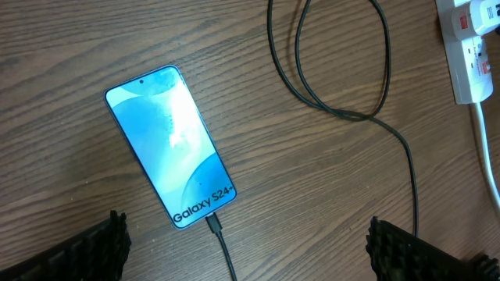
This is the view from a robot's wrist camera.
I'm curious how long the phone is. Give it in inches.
6.2

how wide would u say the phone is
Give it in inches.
2.9

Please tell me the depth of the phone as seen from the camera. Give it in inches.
9.8

